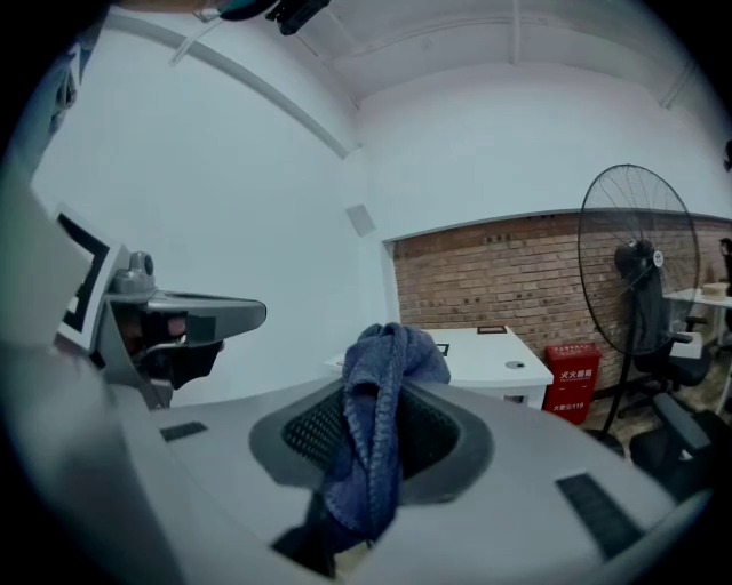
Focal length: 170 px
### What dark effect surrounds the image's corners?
Vignetting

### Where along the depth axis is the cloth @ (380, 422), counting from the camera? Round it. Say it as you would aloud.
eight centimetres

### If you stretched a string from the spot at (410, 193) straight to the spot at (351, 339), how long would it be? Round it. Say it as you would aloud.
one hundred nine centimetres

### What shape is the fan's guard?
The fan's guard is round.

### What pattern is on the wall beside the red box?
Brick

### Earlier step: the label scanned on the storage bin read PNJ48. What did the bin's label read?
It read PNJ48.

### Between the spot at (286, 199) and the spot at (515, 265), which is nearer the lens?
the spot at (286, 199)

